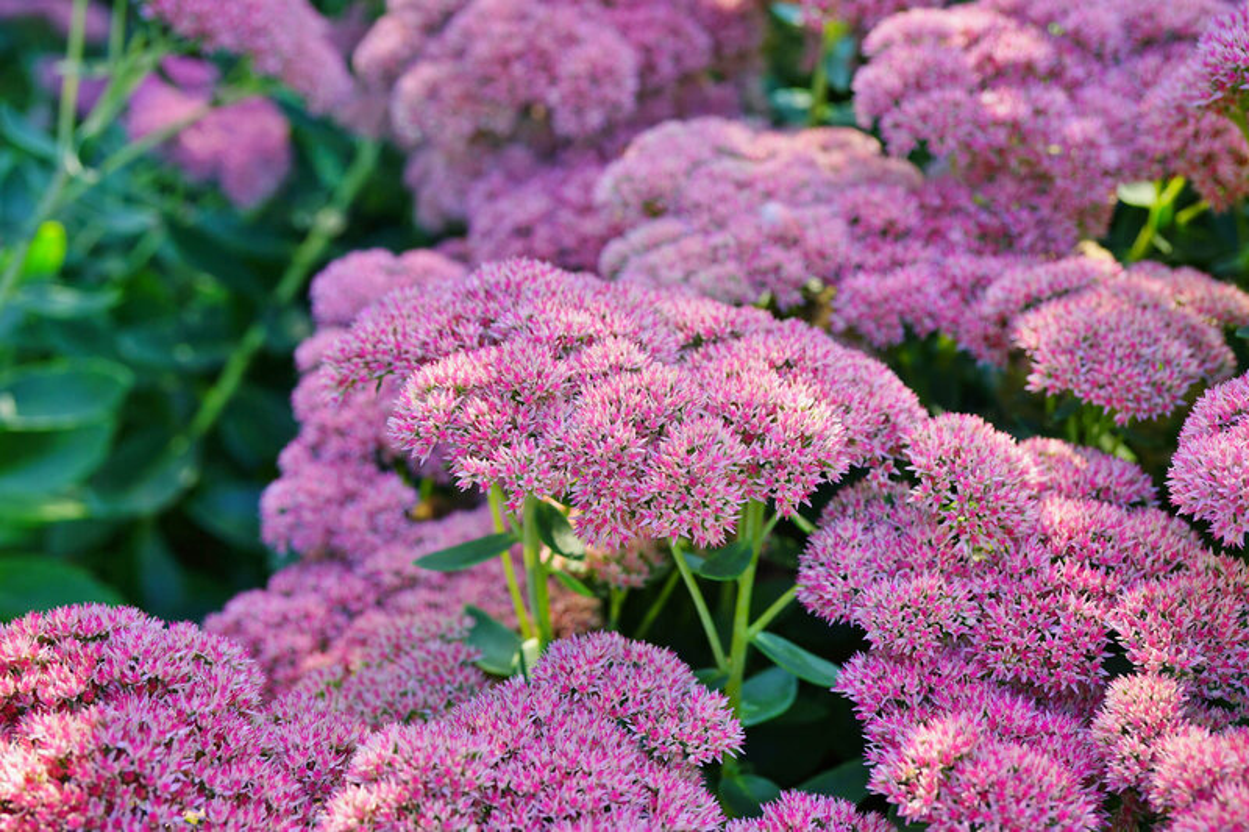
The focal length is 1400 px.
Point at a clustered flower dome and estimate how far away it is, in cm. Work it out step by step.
Location: (622, 397)
Edges: (327, 359), (898, 439)
Apparent size = √((898 - 327)² + (439 - 359)²) = 577 px
Real size ≈ 11.4 cm
Distance from the camera = focal length · real size / apparent size = 1400 · 11.4 / 577 = 27.7 cm
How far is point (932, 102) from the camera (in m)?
0.348
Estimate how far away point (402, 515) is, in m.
0.344
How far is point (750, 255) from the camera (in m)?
0.340
